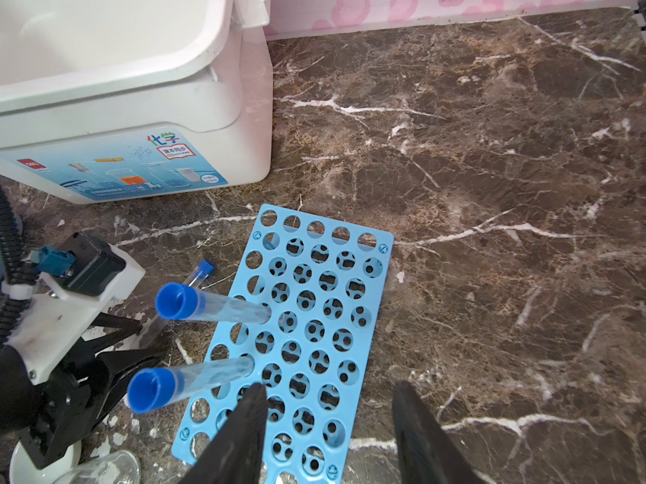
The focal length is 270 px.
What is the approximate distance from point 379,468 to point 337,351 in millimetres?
110

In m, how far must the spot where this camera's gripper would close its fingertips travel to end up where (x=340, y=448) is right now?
0.127

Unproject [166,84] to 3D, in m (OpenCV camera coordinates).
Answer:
(-0.108, -0.102, 0.189)

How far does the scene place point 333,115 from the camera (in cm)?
35.4

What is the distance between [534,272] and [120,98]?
0.378 m

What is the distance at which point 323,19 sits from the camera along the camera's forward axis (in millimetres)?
422

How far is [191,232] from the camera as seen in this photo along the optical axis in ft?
1.087

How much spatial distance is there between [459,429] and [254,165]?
0.307 m

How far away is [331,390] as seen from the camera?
206 millimetres

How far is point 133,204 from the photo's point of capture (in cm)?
35.9

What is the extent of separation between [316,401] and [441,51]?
1.373 feet

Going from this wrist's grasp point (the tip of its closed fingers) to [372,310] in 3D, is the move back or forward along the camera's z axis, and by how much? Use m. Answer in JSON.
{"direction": "forward", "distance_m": 0.119}

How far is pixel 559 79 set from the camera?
1.054ft

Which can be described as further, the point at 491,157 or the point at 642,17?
the point at 642,17

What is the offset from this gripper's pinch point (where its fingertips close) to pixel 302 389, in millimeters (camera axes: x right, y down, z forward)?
(-17, 58, 118)

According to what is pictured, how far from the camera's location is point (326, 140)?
0.343 meters

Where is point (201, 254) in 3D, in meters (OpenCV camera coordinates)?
(-0.142, 0.014, 0.320)

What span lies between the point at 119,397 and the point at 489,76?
52.0cm

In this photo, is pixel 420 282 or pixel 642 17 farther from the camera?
pixel 642 17

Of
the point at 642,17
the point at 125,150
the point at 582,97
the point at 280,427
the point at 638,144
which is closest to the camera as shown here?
the point at 280,427

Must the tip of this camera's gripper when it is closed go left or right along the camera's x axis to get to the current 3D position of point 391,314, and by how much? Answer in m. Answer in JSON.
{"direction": "right", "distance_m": 0.068}

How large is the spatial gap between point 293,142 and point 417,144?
154 mm

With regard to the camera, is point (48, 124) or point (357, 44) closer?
point (48, 124)

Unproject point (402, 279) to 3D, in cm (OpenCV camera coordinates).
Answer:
(8.2, 3.6, 27.5)

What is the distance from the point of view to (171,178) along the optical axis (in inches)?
12.05

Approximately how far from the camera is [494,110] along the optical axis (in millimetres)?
321

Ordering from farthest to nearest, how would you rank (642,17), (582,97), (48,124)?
(642,17)
(582,97)
(48,124)
